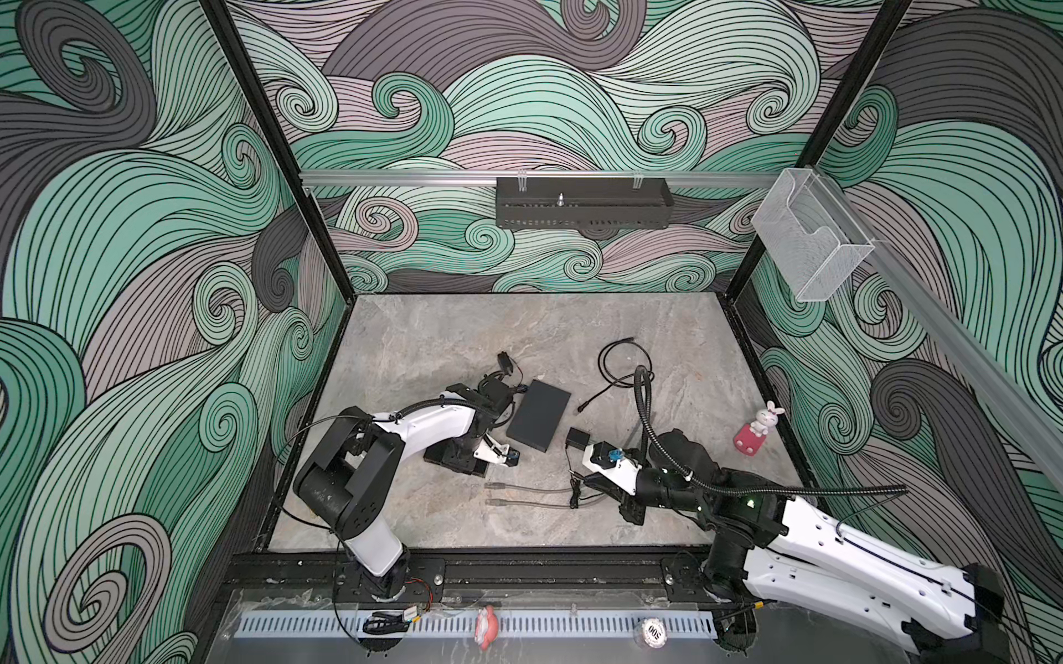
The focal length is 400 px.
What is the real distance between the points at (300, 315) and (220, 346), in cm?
28.2
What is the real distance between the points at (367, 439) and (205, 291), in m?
0.470
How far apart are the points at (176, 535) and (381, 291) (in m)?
0.780
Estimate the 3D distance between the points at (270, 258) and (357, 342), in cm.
32.0
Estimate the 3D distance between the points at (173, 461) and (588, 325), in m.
0.946
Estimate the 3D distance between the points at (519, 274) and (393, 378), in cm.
47.4
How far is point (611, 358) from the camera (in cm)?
109.8
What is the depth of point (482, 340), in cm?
113.8
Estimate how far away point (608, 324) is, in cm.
118.0
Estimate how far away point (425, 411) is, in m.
0.572
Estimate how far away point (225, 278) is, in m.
0.770
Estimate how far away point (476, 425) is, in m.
0.677
